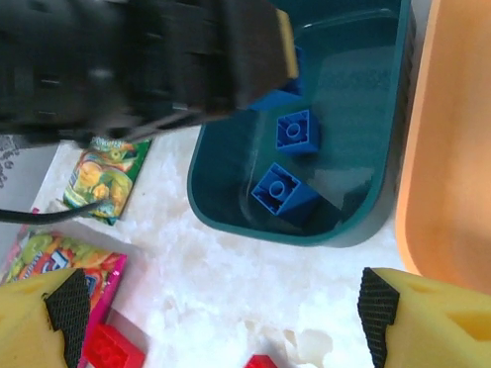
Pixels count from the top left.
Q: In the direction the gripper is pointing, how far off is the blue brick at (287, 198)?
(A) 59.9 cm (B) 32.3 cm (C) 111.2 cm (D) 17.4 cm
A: D
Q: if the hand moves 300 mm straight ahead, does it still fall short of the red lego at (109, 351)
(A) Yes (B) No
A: B
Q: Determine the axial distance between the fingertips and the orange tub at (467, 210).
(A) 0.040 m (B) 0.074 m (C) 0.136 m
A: C
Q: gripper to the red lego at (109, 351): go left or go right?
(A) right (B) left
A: B
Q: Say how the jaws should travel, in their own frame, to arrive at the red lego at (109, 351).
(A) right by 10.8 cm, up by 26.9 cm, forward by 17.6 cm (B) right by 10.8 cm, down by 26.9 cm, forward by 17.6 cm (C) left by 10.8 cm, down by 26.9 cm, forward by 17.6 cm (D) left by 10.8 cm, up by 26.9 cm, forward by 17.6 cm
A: C
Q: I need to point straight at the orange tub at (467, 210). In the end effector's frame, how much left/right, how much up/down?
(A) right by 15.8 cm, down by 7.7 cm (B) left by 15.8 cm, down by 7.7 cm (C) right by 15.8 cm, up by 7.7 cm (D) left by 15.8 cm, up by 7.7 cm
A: A
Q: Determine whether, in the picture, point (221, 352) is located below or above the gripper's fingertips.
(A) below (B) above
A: A
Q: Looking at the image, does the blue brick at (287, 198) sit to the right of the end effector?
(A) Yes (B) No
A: A
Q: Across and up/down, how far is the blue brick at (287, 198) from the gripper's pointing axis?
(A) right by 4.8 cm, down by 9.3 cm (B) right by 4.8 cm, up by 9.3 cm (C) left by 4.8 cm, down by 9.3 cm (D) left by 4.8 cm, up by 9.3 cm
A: A
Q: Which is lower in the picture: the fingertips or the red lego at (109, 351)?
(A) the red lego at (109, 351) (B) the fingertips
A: A
